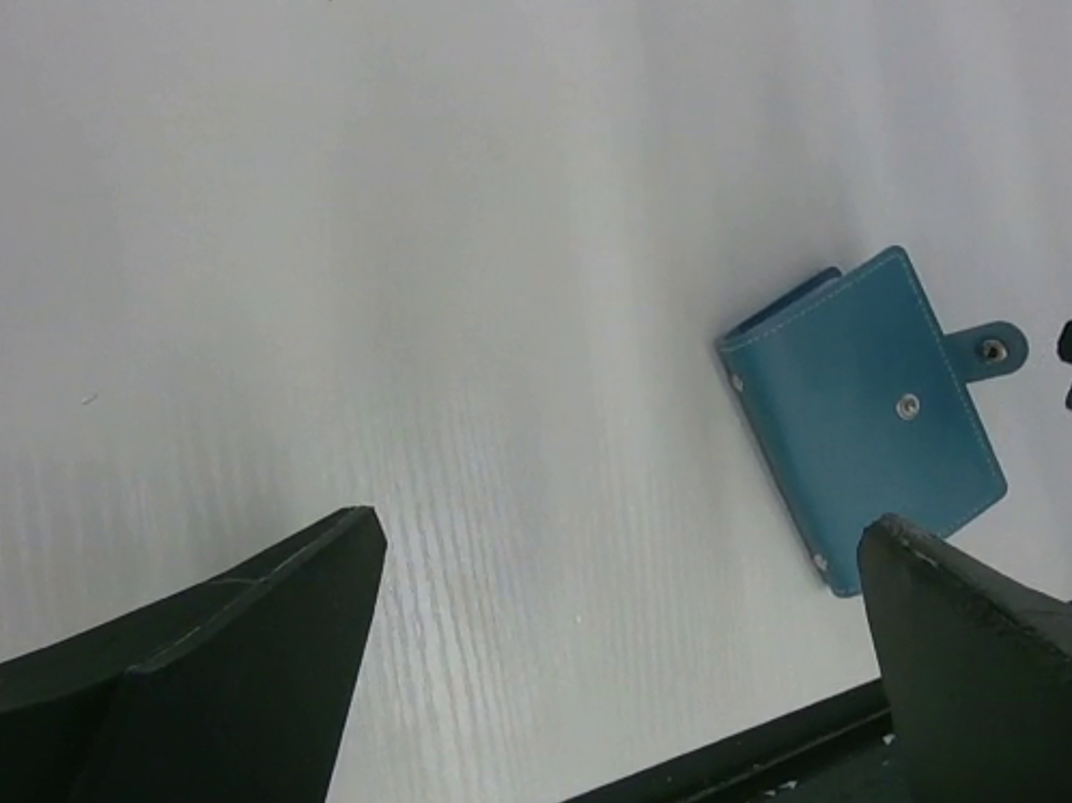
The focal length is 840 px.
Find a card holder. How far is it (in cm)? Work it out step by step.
Pixel: (849, 377)
Edges: (773, 473), (1010, 323)
Size in pixels = √((1010 − 773)² + (473 − 323)²) = 280 px
Physical size ≈ 10.3 cm
Depth = focal length × physical size / size in pixels = 840 × 10.3 / 280 = 30.9 cm
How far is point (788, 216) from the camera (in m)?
0.320
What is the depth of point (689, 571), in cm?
27.7
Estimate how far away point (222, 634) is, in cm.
9.0
